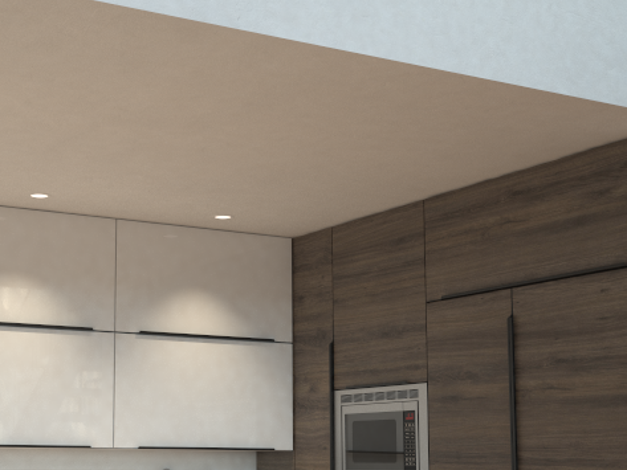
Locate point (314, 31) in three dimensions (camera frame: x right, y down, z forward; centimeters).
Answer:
(0, -49, 289)

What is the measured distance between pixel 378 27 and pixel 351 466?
10.2 feet

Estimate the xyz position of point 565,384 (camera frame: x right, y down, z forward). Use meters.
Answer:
(0.80, 0.48, 3.87)

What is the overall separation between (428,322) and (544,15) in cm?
146

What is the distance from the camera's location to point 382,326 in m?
4.69

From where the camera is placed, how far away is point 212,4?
2.74 meters

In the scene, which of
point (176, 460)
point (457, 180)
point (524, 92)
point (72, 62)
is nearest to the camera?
point (72, 62)

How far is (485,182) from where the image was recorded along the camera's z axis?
4282mm

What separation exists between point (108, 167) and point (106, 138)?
0.37 m

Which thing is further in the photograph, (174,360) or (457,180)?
(174,360)

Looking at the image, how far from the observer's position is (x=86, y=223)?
15.5 feet

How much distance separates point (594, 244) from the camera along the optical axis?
3.84 metres

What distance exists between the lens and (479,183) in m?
4.31

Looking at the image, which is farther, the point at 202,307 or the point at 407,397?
the point at 202,307

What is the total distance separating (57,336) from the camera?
4.58 m

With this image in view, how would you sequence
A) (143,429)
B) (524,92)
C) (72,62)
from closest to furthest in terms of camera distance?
(72,62) → (524,92) → (143,429)

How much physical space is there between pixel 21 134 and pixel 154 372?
153 cm

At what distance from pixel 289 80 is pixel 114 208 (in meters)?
1.68

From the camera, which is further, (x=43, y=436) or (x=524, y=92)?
(x=43, y=436)

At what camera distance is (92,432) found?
459 cm

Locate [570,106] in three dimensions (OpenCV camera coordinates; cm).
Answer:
(71, -36, 345)

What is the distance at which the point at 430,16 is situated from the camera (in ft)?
10.2

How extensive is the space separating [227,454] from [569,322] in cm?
197
